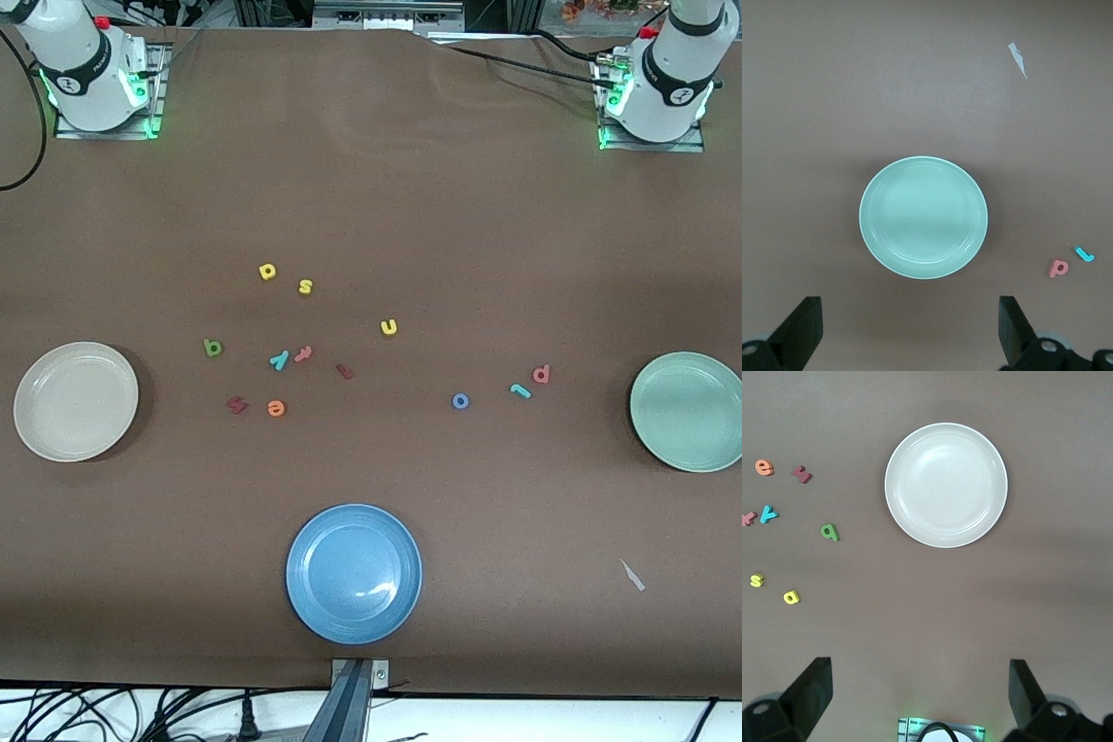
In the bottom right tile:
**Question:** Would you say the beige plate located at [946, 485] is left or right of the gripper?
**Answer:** Right.

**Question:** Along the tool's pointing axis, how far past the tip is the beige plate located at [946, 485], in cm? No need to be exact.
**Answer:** 36cm.

